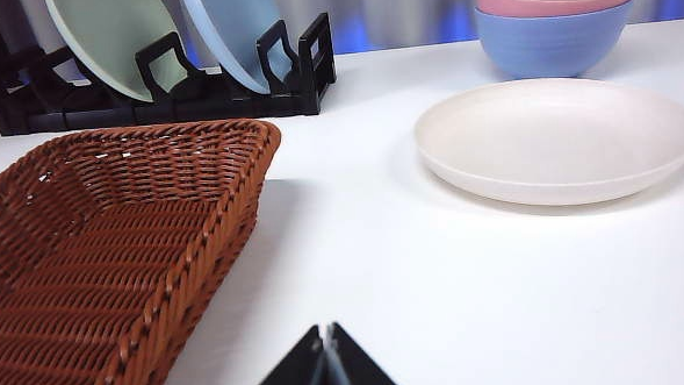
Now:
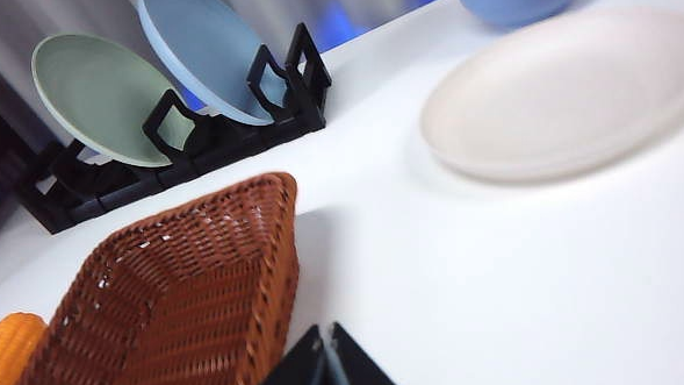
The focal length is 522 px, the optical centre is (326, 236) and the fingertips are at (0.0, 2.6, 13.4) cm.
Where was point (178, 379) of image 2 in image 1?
[89, 290]
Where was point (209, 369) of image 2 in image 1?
[124, 288]
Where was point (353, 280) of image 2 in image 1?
[308, 248]
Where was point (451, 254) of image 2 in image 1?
[416, 248]
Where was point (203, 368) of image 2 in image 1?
[119, 285]
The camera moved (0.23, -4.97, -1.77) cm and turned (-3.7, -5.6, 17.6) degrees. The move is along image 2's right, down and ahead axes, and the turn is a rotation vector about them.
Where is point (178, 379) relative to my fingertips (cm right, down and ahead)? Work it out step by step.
Match in image 1: (89, 290)
Lens distortion: small
Without the rotation = (89, 290) rotated by (3.7, 5.6, -17.6) degrees = (170, 314)
Parallax in y = 314 − 379 = -65 px
Pixels from centre = 314 − 236 = 78 px
Depth = (focal length × move down − pixels from centre × move ahead) ÷ parallax = (522 × (-4.97) − 78 × (-1.77)) ÷ (-65) = (-2594.34 − (-138.06)) ÷ (-65) = -2456.28 ÷ (-65) = 37.8 cm
Right of the camera = (x − centre x) × depth ÷ focal length = (178 − 326) × 37.8 ÷ 522 = -10.7 cm
Down from the camera = (y − centre y) × depth ÷ focal length = (379 − 236) × 37.8 ÷ 522 = 10.4 cm
From the fingertips = (right, down, depth) − fingertips = (-10.7, 10.4, 37.8) − (0.0, 2.6, 13.4) = (-10.7, 7.8, 24.4) cm
Would the fingertips close on that exact spot? no
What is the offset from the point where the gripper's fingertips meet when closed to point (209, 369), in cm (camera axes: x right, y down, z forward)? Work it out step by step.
Match in image 1: (124, 288)
Lens distortion: small
Without the rotation = (124, 288) rotated by (3.7, 5.6, -17.6) degrees = (200, 302)
Parallax in y = 302 − 369 = -67 px
Pixels from centre = 302 − 236 = 66 px
Depth = (focal length × move down − pixels from centre × move ahead) ÷ parallax = (522 × (-4.97) − 66 × (-1.77)) ÷ (-67) = (-2594.34 − (-116.82)) ÷ (-67) = -2477.52 ÷ (-67) = 37.0 cm
Right of the camera = (x − centre x) × depth ÷ focal length = (209 − 326) × 37.0 ÷ 522 = -8.3 cm
Down from the camera = (y − centre y) × depth ÷ focal length = (369 − 236) × 37.0 ÷ 522 = 9.4 cm
From the fingertips = (right, down, depth) − fingertips = (-8.3, 9.4, 37.0) − (0.0, 2.6, 13.4) = (-8.3, 6.8, 23.6) cm
Would the fingertips close on that exact spot? no
